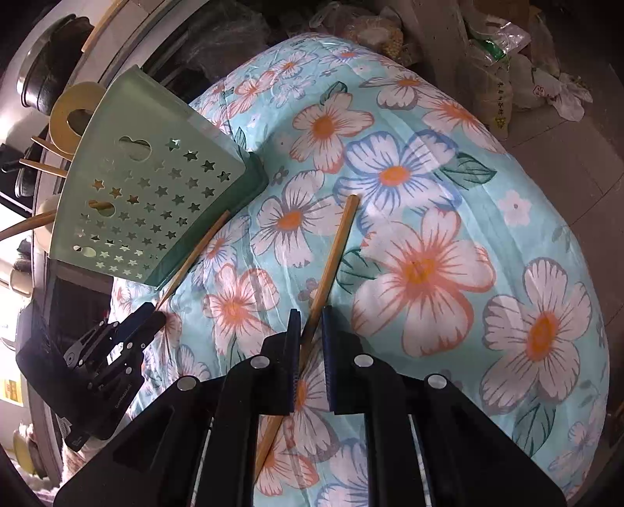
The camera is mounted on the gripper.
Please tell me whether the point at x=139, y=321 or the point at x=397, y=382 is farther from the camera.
the point at x=139, y=321

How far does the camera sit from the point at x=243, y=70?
10.3 inches

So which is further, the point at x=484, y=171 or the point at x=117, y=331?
the point at x=117, y=331

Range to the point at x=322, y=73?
7.1 inches

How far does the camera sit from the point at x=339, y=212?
5.3 inches

